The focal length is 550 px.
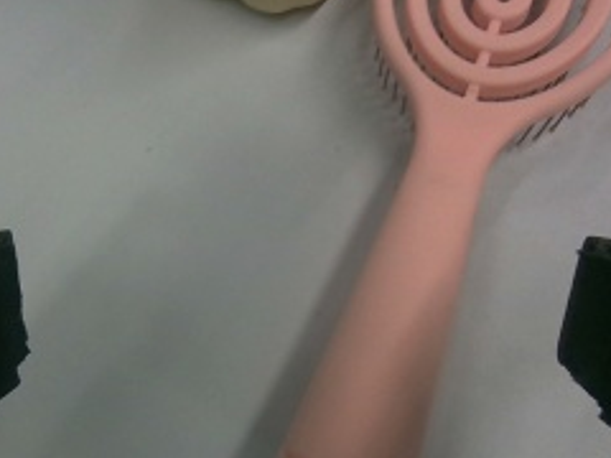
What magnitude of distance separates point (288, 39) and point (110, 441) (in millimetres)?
146

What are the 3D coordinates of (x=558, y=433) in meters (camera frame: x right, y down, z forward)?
(0.065, 0.053, 0.150)

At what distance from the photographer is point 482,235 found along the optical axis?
17.0 centimetres

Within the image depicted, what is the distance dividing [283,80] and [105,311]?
9.9 centimetres

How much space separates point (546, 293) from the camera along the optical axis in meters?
0.163

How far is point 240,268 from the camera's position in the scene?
170 millimetres

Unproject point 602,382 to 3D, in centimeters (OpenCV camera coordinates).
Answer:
(4.3, 2.3, 8.7)

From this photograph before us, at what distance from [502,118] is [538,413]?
0.079 m

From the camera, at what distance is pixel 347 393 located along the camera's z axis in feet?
0.403

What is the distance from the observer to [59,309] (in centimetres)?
16.9

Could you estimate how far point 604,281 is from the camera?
0.085 meters

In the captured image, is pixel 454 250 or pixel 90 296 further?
pixel 90 296

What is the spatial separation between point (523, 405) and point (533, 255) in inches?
1.66

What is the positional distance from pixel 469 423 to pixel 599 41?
0.420ft

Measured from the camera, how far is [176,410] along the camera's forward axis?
15.6 cm

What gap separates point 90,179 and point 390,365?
12.0 cm

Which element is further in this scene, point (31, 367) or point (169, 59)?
point (169, 59)

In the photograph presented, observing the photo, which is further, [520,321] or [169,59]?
[169,59]

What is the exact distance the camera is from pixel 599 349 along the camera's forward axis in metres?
0.087

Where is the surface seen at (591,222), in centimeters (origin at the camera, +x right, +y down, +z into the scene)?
(8.1, -0.2, 16.9)

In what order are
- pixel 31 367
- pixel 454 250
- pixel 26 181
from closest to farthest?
1. pixel 454 250
2. pixel 31 367
3. pixel 26 181

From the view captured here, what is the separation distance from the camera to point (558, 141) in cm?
17.9

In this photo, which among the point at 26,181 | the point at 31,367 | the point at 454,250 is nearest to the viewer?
the point at 454,250
